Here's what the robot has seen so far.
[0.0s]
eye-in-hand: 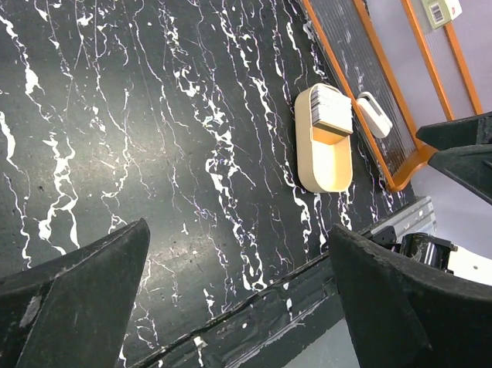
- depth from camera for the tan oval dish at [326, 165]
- 56.0 cm.
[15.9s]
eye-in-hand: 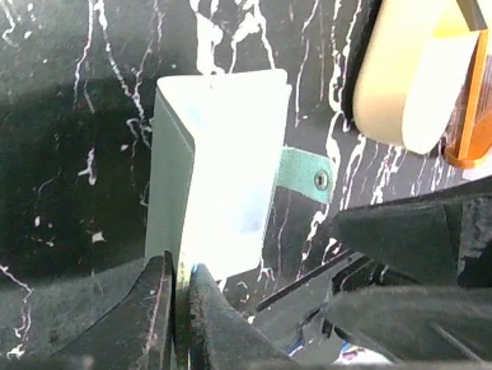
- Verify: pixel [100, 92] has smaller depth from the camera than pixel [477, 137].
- Yes.
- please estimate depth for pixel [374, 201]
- 47.7 cm.
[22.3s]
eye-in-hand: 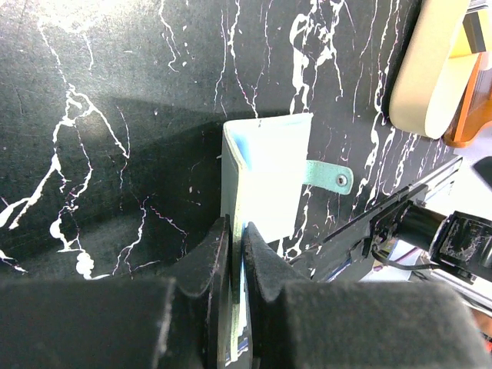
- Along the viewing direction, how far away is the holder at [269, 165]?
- 20.4 cm.
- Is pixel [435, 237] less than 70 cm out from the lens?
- Yes.
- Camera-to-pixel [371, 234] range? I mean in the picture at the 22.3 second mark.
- 43.4 cm.
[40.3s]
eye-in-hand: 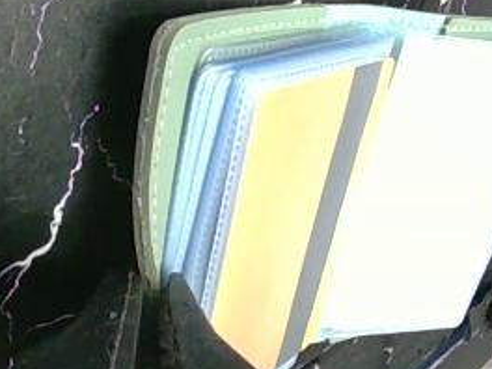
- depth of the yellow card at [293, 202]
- 16.4 cm.
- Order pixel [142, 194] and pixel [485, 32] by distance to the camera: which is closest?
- Pixel [142, 194].
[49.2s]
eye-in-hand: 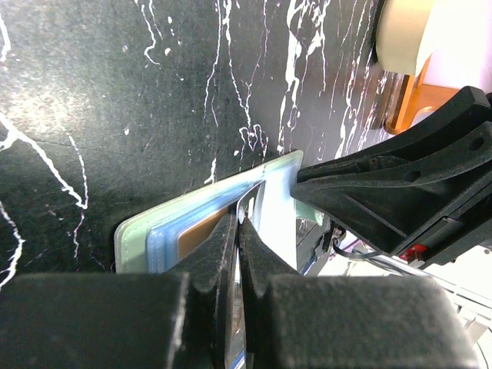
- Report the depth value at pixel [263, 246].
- 10.4 cm.
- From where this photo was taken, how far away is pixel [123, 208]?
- 10.4 cm.
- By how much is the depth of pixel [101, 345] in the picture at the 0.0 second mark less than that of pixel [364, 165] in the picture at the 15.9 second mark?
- 33.8 cm.
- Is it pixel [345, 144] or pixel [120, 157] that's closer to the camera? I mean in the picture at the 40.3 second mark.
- Pixel [120, 157].
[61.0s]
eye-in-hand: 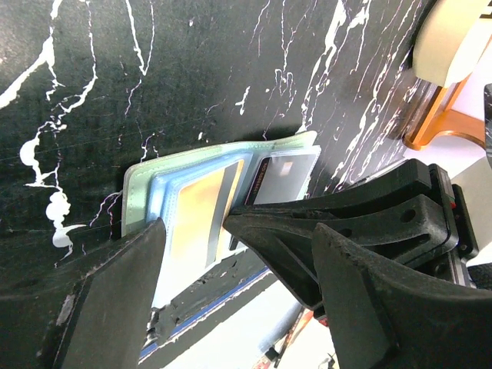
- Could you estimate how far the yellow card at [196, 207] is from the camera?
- 16.6 cm.
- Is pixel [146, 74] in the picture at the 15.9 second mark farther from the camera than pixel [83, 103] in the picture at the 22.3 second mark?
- Yes.
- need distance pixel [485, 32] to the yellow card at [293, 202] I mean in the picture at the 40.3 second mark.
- 7.9 cm.
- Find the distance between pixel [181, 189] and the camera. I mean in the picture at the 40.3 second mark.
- 13.5 cm.
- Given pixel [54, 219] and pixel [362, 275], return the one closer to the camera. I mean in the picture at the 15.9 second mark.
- Pixel [54, 219].
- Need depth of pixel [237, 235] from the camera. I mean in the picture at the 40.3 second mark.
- 15.1 cm.
